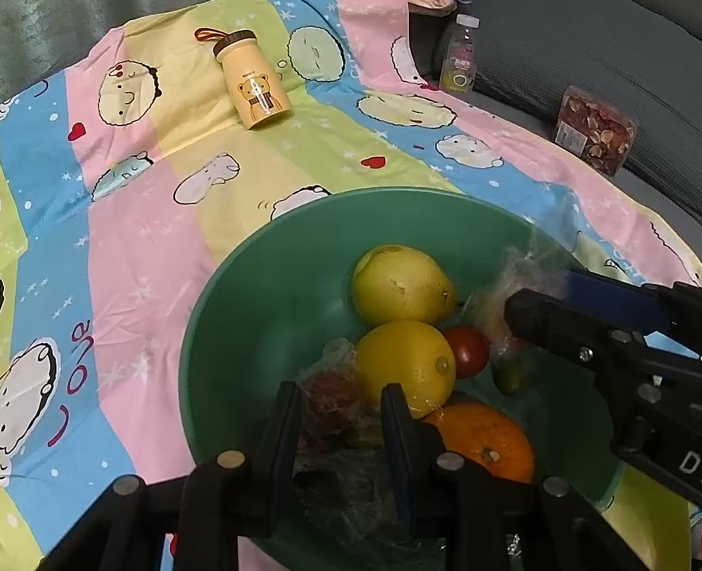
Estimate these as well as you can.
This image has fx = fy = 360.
Q1. Estimate how far from the lens the red tomato seen at x=467, y=350 is. Answer in centimeters.
A1. 19.2

Q2. Estimate the distance that separates the red tomato seen at x=467, y=350 and the green bowl seen at x=253, y=297. Answer in centimeters.
A2. 12.2

Q3. Using depth, how far is the small drink bottle seen at x=460, y=52 from the yellow bear-print bottle seen at x=253, y=81 in centimeters?
A3. 37.8

Q4. i need the depth for the small drink bottle seen at x=460, y=52
Answer in centimeters.
A4. 51.4

Q5. The small green fruit seen at x=509, y=378 and the plastic-wrapped reddish fruit seen at x=327, y=398: which is further from the camera?
A5. small green fruit

Q6. How much depth separates the spot at x=345, y=215 from the yellow bear-print bottle seen at x=253, y=81 in centimeters?
A6. 18.5

